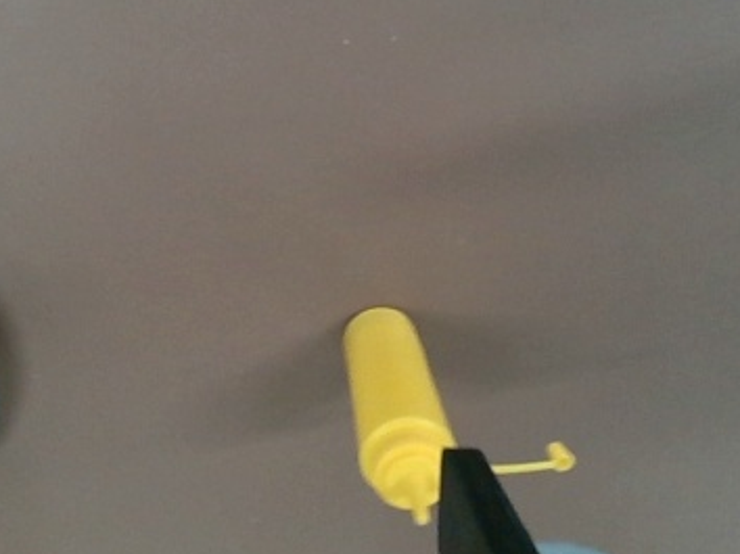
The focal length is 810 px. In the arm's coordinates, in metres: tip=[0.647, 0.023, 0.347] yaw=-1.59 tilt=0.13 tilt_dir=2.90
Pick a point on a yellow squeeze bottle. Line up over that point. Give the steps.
Yellow squeeze bottle: at (406, 433)
Spot straight below the gripper: (257, 133)
Error right in the picture ≈ 0.076 m
Error up in the picture ≈ -0.126 m
Picture right, in the arm's axes = (cos(yaw), sin(yaw)) = (cos(-1.59), sin(-1.59)) = (-0.019, -1.000)
Picture up, in the arm's axes = (-sin(yaw), cos(yaw)) = (1.000, -0.019)
Move = error right × picture right + error up × picture up = 0.076 × (-0.019, -1.000) + (-0.126) × (1.000, -0.019) = (-0.127, -0.074) m
Target = tip + move = (0.647, 0.023) + (-0.127, -0.074) = (0.520, -0.051) m
Distance to move = √((-0.127)² + (-0.074)²) = 0.147 m
Already lined up (within 0.02 m)? 0.147 ≥ 0.02, so no
